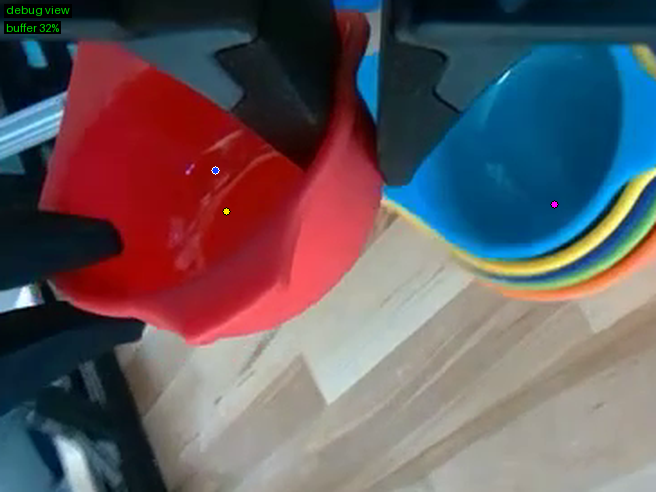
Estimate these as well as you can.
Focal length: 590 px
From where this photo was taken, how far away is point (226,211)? Estimated at 5.0 inches.
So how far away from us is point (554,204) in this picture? The depth is 5.5 inches.
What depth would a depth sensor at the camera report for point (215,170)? Roughly 5.2 inches from the viewpoint.
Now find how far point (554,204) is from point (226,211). approx 3.1 inches
